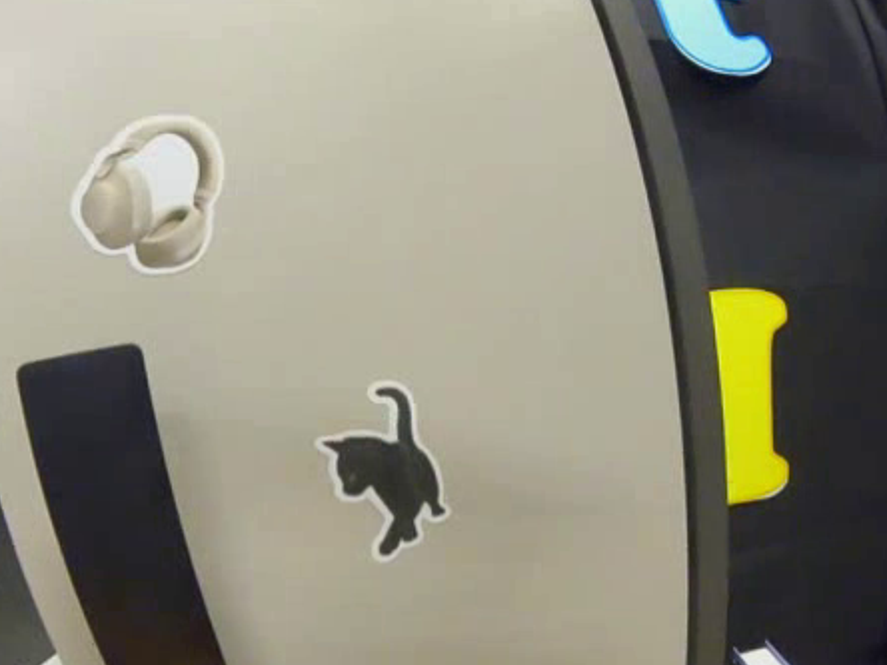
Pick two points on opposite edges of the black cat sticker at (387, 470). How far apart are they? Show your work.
Physical size ≈ 3.9 cm
Endpoints: (338, 492), (428, 453)
Size in the image = √((428 - 338)² + (492 - 453)²) = 98 px
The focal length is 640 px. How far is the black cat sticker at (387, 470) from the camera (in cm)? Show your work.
Distance = focal length · physical size / size in the image = 640 · 3.9 / 98 = 25.5 cm
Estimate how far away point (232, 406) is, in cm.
23.6
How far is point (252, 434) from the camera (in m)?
0.24
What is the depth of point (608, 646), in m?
0.26
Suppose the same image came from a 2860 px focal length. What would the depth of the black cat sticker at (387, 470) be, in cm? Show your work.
Distance = focal length · physical size / size in the image = 2860 · 3.9 / 98 = 113.8 cm
